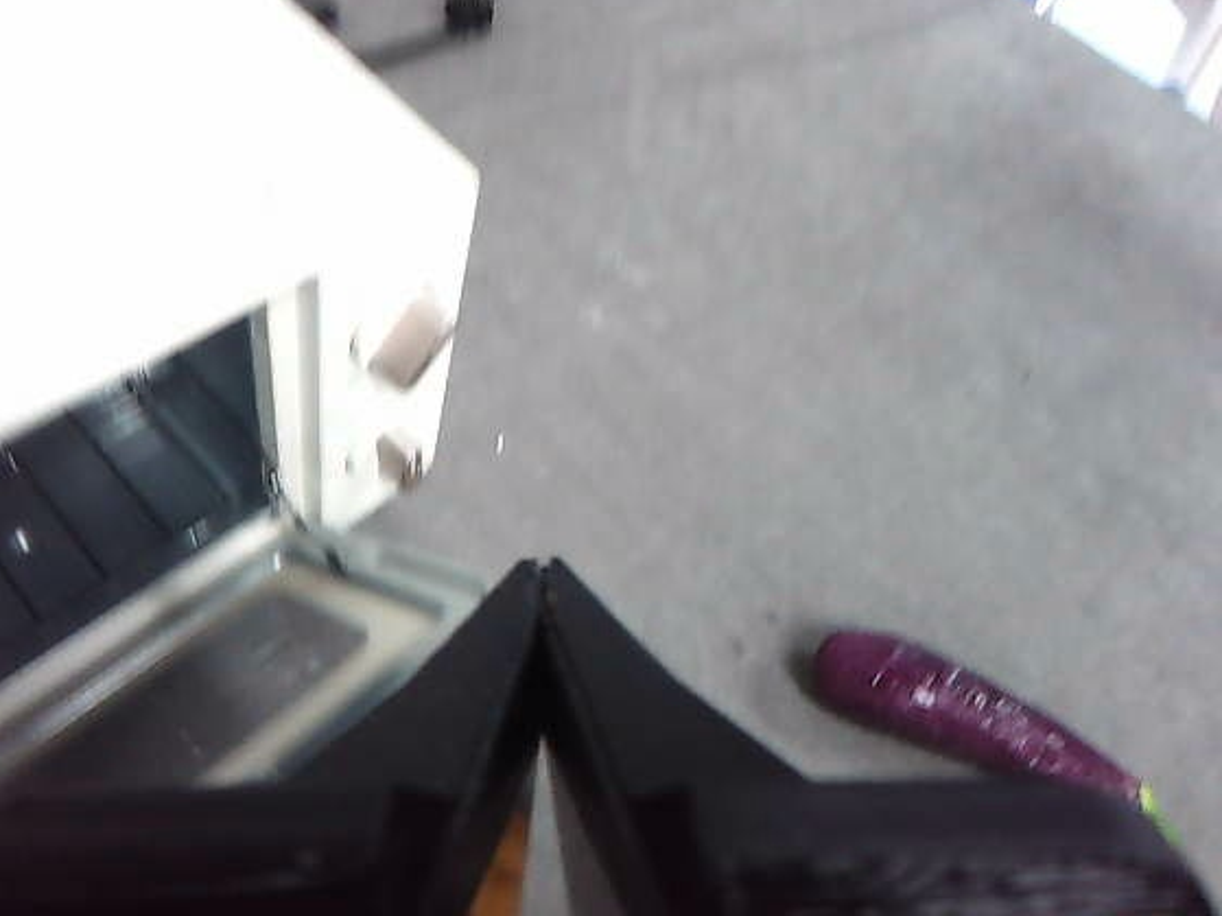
Input: the eggplant how wide
I need it in centimetres.
Output: 3.5 cm
Input: What is the longest measurement of the eggplant (centimetres)?
Output: 15.5 cm
Input: Tell me the distance from the viewpoint to the eggplant. I need it in centimetres.
Output: 44.7 cm
